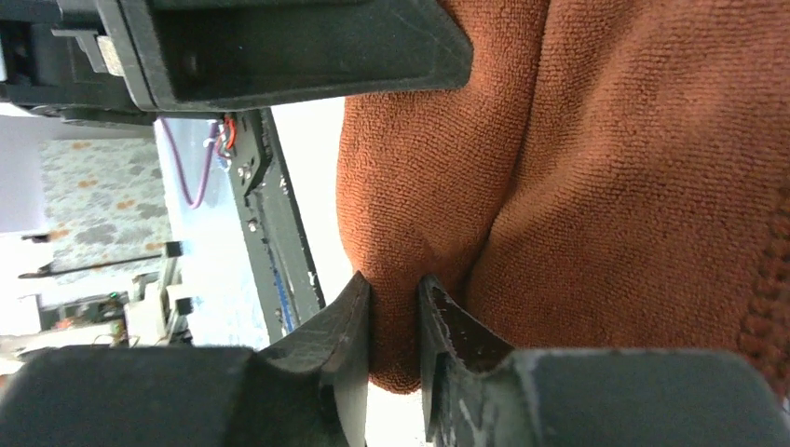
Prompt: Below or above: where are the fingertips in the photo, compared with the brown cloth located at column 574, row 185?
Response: below

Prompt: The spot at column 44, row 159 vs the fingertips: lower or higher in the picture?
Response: higher

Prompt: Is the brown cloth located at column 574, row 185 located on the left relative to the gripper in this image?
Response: no

